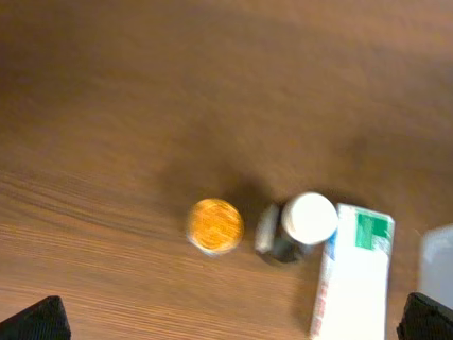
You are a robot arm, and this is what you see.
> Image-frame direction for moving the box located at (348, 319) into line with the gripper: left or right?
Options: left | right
left
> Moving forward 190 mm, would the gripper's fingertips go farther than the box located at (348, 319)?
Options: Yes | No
Yes
